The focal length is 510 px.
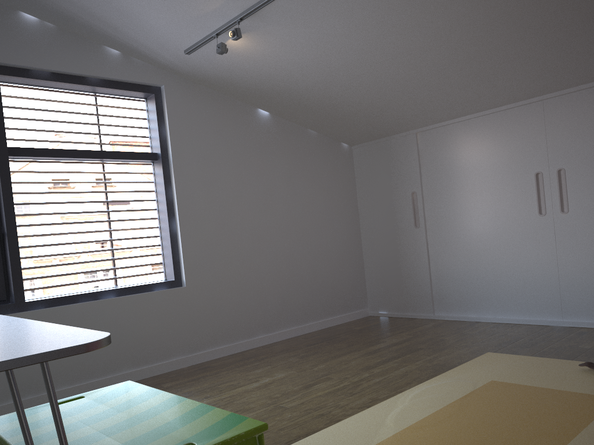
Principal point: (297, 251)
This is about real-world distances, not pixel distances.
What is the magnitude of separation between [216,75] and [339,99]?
101 cm

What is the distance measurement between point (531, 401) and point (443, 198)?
2501mm

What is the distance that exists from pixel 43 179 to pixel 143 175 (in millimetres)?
717

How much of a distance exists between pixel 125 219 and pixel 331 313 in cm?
215

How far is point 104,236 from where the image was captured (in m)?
3.68

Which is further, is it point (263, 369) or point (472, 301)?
point (472, 301)

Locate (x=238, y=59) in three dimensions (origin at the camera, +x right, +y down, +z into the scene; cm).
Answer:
(-41, -136, 364)

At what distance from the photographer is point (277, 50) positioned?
11.4 feet

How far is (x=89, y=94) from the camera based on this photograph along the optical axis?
3659 millimetres

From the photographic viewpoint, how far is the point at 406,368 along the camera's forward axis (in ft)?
10.5

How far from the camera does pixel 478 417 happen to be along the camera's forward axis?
2274 millimetres

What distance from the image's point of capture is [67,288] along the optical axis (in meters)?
3.49

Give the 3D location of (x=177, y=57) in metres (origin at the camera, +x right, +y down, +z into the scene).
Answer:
(-0.86, -1.38, 3.67)

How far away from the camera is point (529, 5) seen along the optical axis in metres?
2.82

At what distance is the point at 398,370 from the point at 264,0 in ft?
7.63

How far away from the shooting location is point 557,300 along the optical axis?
3.96 m

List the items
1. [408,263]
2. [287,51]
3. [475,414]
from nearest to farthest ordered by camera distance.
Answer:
[475,414] < [287,51] < [408,263]

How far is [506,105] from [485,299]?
160 cm

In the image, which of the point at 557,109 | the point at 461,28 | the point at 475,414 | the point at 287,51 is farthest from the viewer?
the point at 557,109

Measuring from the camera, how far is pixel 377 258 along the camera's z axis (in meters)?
5.19

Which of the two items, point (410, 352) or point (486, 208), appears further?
point (486, 208)

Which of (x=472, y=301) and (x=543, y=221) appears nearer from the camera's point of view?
(x=543, y=221)

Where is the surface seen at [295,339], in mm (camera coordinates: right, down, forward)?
(-13, 776, 4468)
